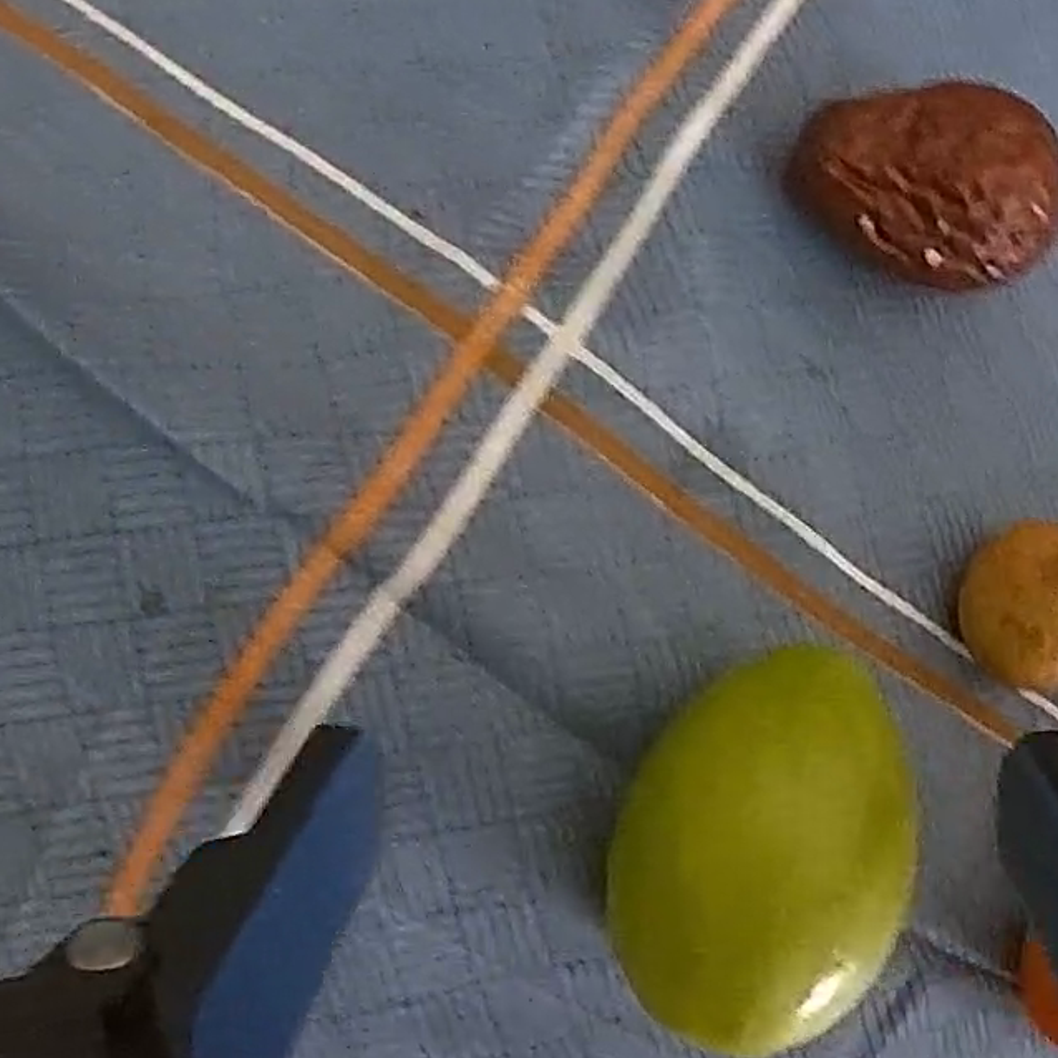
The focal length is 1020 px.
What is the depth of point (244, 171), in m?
0.126
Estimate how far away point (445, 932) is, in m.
0.121
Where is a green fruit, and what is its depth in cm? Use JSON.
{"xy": [763, 843], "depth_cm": 10.9}
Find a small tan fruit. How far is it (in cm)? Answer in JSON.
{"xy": [1040, 587], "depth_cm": 14.4}
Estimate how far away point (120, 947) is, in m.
0.070
